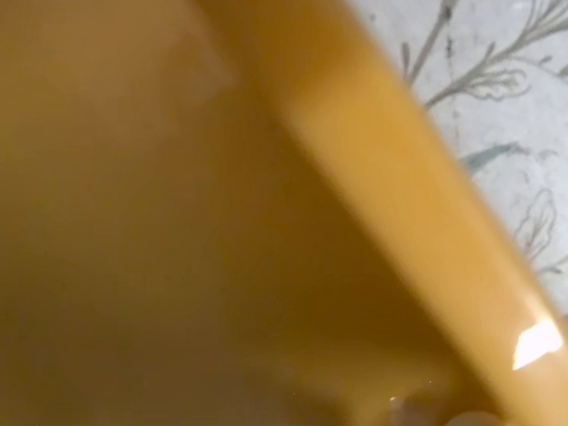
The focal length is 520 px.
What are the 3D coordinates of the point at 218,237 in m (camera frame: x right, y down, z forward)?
(-0.010, 0.004, 0.101)

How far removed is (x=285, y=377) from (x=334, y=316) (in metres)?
0.015

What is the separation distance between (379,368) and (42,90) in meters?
0.071

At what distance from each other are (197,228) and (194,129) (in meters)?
0.016

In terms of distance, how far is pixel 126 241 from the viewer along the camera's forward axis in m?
0.104

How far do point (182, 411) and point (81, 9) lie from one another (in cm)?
6.8

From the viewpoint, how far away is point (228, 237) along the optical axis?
3.97 inches

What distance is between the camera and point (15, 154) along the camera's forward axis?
0.336 feet

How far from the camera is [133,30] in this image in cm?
9.3

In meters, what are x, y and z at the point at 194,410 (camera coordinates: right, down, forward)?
(-0.015, 0.035, 0.113)

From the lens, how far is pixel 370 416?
0.107m

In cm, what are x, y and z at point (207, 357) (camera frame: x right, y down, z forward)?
(-1.2, 2.5, 10.9)

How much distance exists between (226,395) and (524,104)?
76 mm

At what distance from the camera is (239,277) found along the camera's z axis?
0.338 ft

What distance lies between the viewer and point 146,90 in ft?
0.312

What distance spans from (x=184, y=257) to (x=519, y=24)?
0.069 meters

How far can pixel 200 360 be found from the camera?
0.109 meters

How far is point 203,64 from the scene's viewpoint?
3.63 inches
